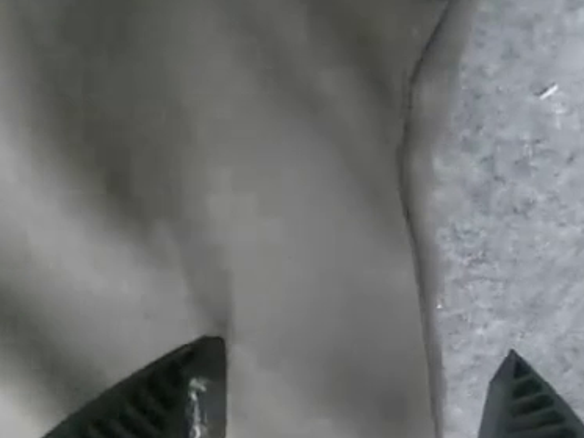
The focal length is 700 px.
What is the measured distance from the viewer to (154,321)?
145 millimetres

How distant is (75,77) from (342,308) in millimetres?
66

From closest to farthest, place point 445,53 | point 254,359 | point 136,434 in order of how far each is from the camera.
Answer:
point 136,434 → point 445,53 → point 254,359

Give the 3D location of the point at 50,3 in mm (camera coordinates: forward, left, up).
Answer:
(121, 41, 37)

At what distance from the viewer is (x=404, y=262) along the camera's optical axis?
0.465ft

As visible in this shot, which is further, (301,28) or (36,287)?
(36,287)

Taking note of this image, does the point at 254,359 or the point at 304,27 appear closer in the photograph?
the point at 304,27

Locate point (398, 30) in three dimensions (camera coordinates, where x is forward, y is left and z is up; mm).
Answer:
(122, -18, 32)

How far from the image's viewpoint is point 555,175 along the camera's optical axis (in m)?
0.135

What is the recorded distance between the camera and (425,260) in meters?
0.143

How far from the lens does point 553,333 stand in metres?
0.153

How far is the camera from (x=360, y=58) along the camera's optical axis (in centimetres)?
12.4

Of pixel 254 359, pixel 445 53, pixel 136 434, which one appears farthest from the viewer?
pixel 254 359

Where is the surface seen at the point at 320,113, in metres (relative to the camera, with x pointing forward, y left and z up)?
(0.121, -0.005, 0.018)

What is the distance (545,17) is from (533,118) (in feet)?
0.058

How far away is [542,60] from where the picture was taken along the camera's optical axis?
125 mm

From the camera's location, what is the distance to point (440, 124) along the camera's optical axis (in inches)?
5.10

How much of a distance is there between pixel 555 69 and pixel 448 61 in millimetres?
19

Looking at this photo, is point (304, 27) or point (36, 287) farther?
point (36, 287)

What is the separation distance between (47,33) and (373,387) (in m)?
0.096

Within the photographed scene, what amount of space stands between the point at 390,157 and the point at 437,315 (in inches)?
1.52

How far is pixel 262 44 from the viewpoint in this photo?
0.120 meters

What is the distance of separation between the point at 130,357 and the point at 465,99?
8.5cm
